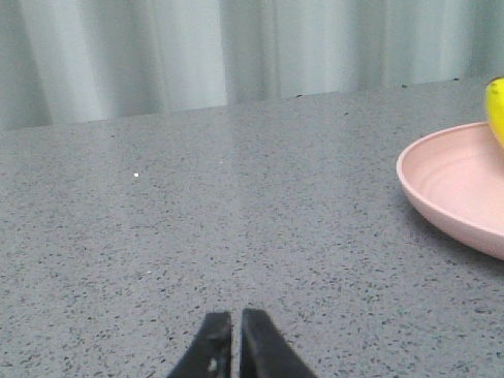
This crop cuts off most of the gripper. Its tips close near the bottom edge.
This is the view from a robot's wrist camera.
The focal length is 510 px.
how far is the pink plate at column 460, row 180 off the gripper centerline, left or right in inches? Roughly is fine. Right: 6 in.
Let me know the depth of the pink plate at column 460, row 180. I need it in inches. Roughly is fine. 13 in.
